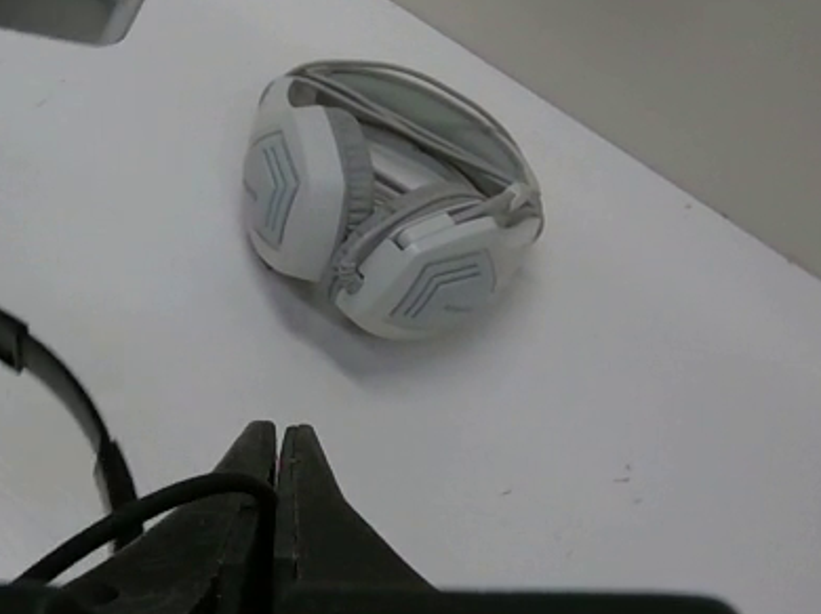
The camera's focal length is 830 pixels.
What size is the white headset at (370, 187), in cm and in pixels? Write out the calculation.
Physical size ≈ 17.7 cm
Opposite edges: (254, 116), (513, 274)
Apparent size = √((513 − 254)² + (274 − 116)²) = 303 px
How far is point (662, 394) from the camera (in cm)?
54.0
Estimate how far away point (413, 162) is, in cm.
54.2
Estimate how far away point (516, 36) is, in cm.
66.5
